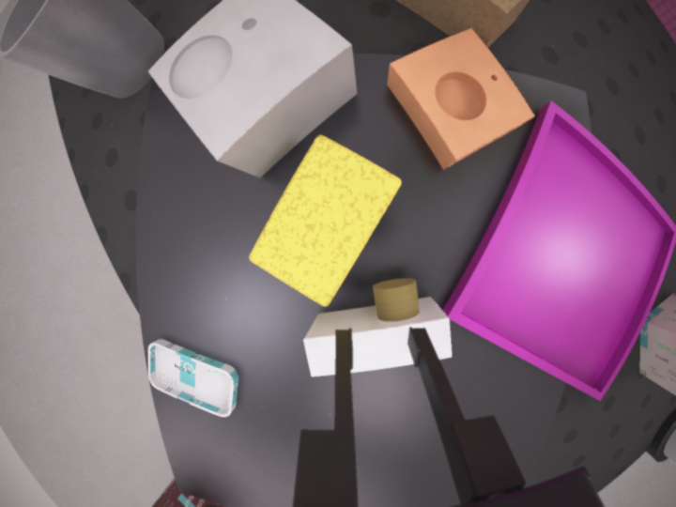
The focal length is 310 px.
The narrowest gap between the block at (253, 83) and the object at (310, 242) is 0.02m.
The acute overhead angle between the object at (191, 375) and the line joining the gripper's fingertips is 13 degrees.
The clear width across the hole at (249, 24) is 0.01m.
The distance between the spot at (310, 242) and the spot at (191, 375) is 0.18m.
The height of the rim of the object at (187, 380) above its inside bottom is 0.01m.
